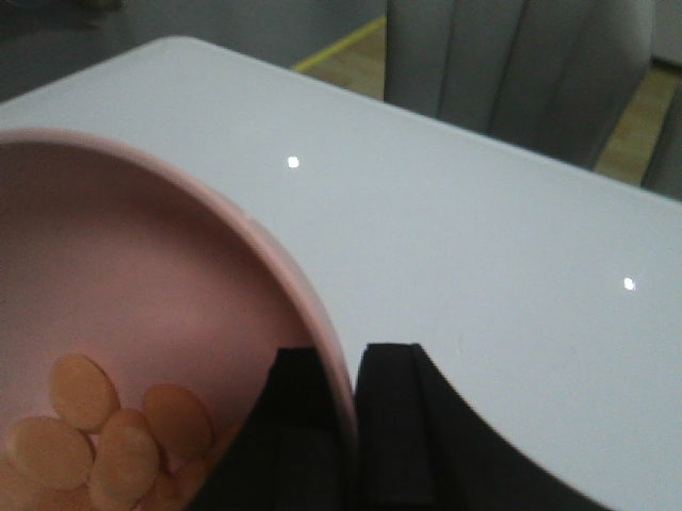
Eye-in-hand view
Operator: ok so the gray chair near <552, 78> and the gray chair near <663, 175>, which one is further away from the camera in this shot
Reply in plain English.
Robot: Between the gray chair near <663, 175> and the gray chair near <552, 78>, the one that lies farther from the camera is the gray chair near <552, 78>.
